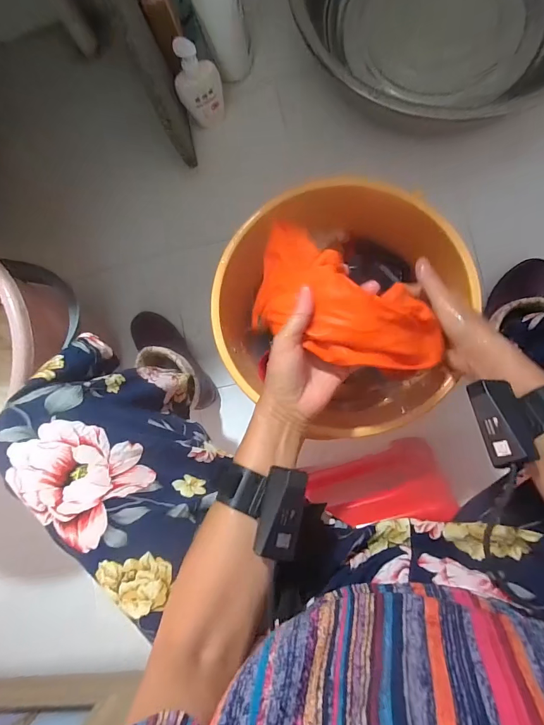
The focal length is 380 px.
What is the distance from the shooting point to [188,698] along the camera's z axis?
0.262m

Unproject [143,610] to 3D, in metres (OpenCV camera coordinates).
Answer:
(-0.111, 0.213, 0.327)

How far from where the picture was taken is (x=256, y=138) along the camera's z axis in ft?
2.608

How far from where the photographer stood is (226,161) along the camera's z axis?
2.596 ft

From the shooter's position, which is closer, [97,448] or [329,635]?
[329,635]

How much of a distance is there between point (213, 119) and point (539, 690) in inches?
37.27

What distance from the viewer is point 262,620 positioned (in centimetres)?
30.1

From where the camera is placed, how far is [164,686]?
0.263 m

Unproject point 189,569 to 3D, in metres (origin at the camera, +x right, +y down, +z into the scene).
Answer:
(-0.069, 0.173, 0.319)

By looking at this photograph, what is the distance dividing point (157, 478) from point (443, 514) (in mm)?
345

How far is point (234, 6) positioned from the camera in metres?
0.678

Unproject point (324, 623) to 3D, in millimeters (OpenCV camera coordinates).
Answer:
(37, 184, 269)

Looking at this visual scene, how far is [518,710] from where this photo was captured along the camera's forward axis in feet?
0.649

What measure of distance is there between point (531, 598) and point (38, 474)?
0.436m

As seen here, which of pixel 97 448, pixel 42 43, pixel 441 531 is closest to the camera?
pixel 97 448

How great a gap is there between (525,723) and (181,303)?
756 mm

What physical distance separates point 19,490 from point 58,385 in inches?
3.94

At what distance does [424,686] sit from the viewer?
223mm

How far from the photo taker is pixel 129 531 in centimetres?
32.5

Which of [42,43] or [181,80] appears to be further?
[42,43]

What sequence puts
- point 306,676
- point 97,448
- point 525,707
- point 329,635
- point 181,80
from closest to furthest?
point 525,707
point 306,676
point 329,635
point 97,448
point 181,80

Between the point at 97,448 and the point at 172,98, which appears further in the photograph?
the point at 172,98

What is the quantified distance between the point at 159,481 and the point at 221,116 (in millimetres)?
771
